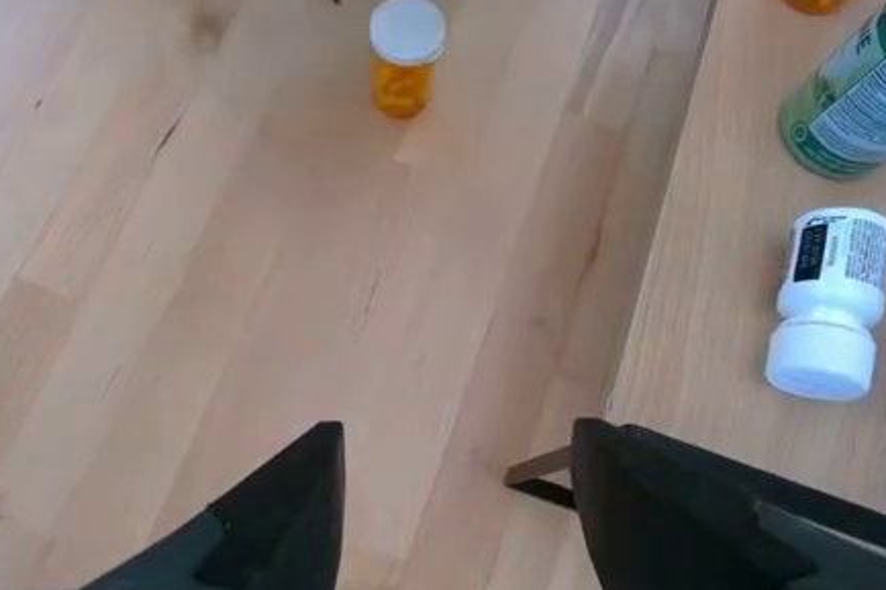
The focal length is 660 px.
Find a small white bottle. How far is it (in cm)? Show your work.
Pixel: (844, 235)
Endpoints: (814, 399), (848, 208)
Apparent size = √((848 - 814)² + (399 - 208)²) = 194 px
Actual size ≈ 7.2 cm
Distance = focal length · actual size / apparent size = 660 · 7.2 / 194 = 24.5 cm
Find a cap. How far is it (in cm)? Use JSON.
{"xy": [821, 350], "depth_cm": 23.2}
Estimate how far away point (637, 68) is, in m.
0.47
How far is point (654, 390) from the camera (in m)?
0.25
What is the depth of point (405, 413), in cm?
39.2
